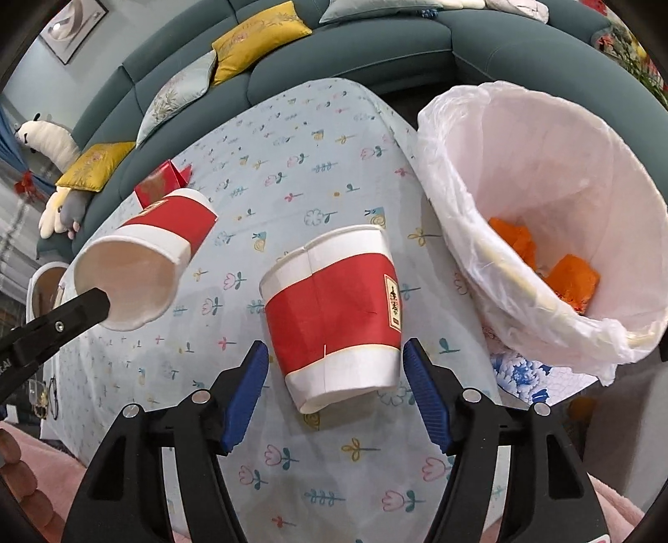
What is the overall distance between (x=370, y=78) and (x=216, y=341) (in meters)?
0.83

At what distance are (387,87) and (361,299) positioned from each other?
872mm

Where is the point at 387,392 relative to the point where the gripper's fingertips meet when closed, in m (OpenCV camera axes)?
(0.027, 0.024, 0.001)

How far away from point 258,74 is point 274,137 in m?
0.63

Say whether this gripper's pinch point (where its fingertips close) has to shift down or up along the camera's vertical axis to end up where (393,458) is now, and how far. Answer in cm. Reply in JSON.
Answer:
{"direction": "down", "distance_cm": 5.9}

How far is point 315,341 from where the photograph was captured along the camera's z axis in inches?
4.53

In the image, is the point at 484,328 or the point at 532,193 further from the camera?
the point at 532,193

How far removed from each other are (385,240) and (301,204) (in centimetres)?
9.7

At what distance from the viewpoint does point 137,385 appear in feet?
0.65

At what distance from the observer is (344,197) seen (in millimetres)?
193

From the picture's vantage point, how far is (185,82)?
66.3 centimetres

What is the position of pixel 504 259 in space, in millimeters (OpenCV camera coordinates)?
(82, -11, 107)

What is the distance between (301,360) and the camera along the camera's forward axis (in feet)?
0.38

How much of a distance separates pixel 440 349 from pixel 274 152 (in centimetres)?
25.4

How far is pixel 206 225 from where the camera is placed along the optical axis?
4.88 inches

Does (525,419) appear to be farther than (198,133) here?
No

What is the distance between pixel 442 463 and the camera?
0.340 ft

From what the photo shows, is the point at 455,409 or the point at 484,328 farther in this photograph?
the point at 484,328

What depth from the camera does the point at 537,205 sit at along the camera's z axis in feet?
0.82

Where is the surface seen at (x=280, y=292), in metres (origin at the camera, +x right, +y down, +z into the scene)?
(-0.029, 0.006, 0.136)

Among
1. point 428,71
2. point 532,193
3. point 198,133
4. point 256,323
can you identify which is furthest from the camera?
point 198,133

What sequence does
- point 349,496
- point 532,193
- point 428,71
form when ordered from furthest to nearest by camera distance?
1. point 428,71
2. point 532,193
3. point 349,496

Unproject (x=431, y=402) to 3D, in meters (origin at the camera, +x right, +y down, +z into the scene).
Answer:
(0.034, 0.043, 0.080)

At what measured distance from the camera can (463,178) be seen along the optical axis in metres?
0.21

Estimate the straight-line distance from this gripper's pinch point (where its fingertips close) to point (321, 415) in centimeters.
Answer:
4.3

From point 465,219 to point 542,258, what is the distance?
0.27 meters

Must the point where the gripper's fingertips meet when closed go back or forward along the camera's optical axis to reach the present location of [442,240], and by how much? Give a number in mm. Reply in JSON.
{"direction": "forward", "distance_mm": 22}
